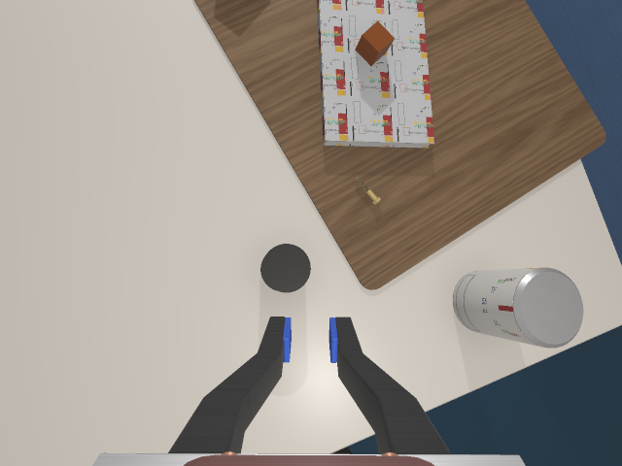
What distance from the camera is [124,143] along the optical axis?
0.399 metres

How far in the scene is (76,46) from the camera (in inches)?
15.88

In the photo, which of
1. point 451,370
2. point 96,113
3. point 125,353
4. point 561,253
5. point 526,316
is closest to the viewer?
point 526,316

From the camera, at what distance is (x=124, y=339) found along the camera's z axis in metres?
0.374

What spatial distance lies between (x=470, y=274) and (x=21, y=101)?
1.736ft

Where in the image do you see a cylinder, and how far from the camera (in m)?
(286, 268), 0.372 m

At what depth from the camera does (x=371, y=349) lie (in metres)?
0.416

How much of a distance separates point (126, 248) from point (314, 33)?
334mm

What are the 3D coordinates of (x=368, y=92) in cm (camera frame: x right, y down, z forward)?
(6.9, -16.7, 43.6)

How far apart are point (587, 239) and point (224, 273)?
46.8 cm

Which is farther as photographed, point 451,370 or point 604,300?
point 604,300

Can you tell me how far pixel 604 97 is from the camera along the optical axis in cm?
69.2

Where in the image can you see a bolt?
[368,191]

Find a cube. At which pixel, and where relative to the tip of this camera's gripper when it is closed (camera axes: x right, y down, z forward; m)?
[374, 43], offset (0.072, -0.252, 0.271)

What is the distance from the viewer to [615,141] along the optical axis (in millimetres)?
697

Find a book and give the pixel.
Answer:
(378, 88)

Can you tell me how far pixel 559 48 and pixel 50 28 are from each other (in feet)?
2.875

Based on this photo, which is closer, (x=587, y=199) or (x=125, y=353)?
(x=125, y=353)

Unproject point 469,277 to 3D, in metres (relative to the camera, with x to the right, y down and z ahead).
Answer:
(0.184, 0.051, 0.426)

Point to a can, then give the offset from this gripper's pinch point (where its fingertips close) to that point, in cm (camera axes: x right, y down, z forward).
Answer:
(520, 305), offset (19.0, 2.8, 18.9)

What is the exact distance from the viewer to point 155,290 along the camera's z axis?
38.5 centimetres

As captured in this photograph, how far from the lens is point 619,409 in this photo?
138.8 centimetres
